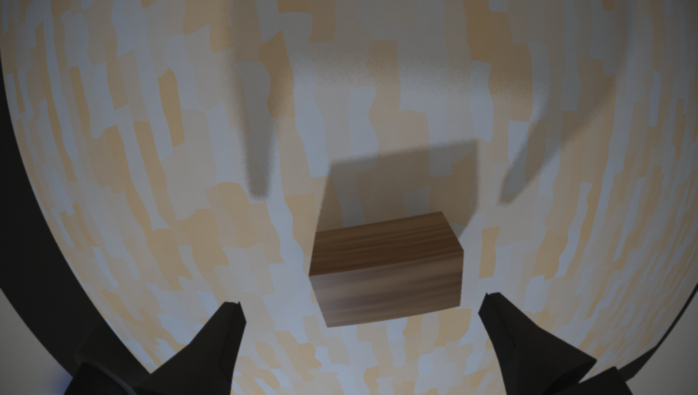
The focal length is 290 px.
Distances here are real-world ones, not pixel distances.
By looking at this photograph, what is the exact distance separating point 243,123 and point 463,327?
6.74 inches

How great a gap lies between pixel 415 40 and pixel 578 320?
0.244 meters

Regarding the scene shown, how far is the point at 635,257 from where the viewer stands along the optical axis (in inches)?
5.90

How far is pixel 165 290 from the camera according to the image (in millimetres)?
152

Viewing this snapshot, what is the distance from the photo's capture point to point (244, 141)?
113mm

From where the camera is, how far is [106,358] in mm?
194

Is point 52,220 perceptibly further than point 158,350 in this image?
No

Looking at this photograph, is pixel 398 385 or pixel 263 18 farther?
pixel 398 385

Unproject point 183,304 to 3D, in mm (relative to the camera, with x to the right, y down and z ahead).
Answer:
(-104, 68, 156)

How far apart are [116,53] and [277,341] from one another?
0.610 feet

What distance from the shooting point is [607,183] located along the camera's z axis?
0.122m

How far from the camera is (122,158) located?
0.374ft

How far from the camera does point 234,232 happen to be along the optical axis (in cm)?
13.2

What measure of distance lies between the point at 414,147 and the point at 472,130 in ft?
0.084

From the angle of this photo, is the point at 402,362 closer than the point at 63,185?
No

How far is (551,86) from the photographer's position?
0.101 m

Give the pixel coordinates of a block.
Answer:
(387,270)

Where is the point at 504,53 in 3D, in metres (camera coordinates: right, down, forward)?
(0.062, -0.058, 0.097)
